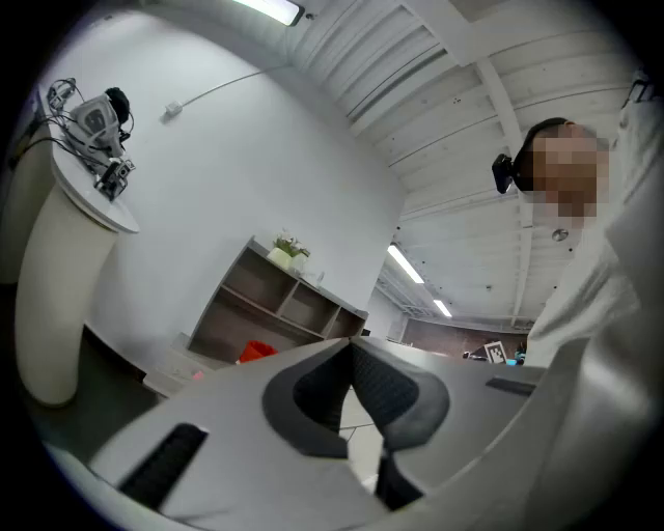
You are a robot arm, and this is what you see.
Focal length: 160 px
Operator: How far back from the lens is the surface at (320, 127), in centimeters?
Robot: Depth: 105.7 centimeters.
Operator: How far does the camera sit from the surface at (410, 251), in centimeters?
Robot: Roughly 271.9 centimeters.
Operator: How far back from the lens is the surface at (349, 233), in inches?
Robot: 45.5 inches.
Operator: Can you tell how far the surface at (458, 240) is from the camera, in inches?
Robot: Looks like 77.5 inches.
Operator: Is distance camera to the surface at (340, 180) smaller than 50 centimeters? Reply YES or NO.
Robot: NO
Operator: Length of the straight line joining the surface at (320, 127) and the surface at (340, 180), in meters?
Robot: Estimated: 0.525 meters.
